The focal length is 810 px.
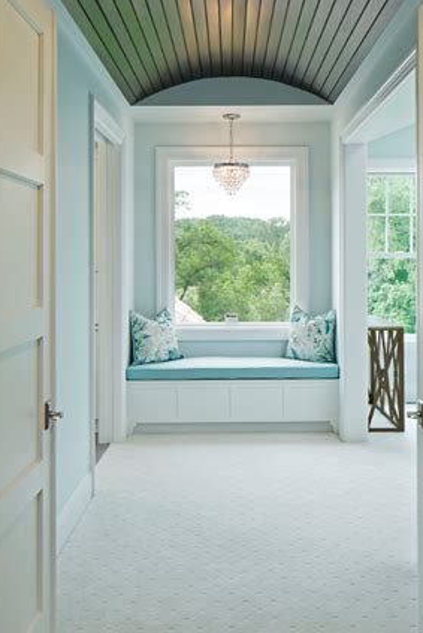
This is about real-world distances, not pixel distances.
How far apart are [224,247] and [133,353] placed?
1420 mm

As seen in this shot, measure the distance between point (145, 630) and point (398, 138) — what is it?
21.8 ft

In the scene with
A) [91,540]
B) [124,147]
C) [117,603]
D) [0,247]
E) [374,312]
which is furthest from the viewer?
[374,312]

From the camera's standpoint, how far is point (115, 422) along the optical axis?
663 cm

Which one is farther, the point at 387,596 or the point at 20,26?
the point at 387,596

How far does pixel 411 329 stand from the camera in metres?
8.79

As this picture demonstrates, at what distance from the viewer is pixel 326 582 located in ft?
11.2

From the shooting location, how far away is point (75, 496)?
4405 mm

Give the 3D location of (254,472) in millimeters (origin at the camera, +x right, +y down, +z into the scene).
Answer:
(297, 1065, 5506)

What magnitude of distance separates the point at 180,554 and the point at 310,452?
249cm

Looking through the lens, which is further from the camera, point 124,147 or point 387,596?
point 124,147

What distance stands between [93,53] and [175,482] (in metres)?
2.70

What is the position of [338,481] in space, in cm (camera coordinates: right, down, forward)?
(83, 107, 522)

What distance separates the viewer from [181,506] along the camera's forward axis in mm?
4666

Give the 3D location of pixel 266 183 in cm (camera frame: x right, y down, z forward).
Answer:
(52, -125, 773)

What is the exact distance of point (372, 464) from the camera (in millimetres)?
5714

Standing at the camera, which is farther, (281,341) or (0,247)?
(281,341)

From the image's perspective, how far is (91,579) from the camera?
3.50m

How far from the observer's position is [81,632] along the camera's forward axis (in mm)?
2958

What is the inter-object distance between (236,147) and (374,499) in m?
3.98

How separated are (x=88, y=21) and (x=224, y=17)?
104 centimetres

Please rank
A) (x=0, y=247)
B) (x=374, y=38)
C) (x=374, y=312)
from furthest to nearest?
(x=374, y=312) → (x=374, y=38) → (x=0, y=247)

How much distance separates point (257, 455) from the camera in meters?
6.05
